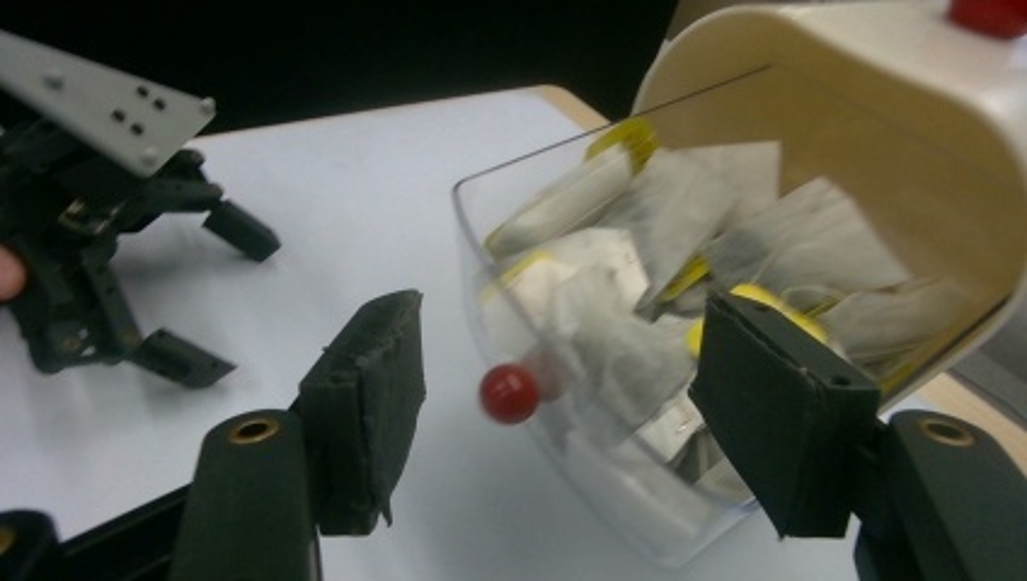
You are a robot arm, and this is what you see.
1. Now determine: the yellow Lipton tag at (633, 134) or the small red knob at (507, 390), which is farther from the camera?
The yellow Lipton tag.
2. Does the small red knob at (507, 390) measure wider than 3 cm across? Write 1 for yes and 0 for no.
0
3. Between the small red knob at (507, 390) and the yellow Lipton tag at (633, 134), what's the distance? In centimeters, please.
10.2 cm.
